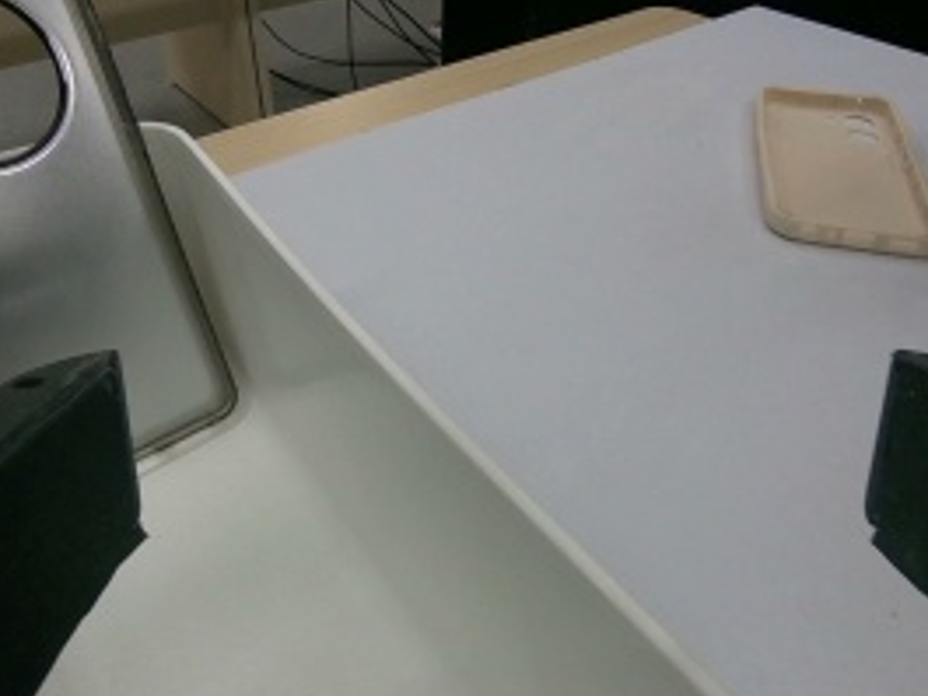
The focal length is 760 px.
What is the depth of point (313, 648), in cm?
21.0
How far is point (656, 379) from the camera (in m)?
0.295
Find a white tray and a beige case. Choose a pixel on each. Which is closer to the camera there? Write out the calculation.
White tray: at (355, 596), depth ≈ 22.3 cm
Beige case: at (845, 190), depth ≈ 40.7 cm
Compare the depths: 22.3 < 40.7
Closer to the camera: white tray
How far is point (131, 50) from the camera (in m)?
2.351
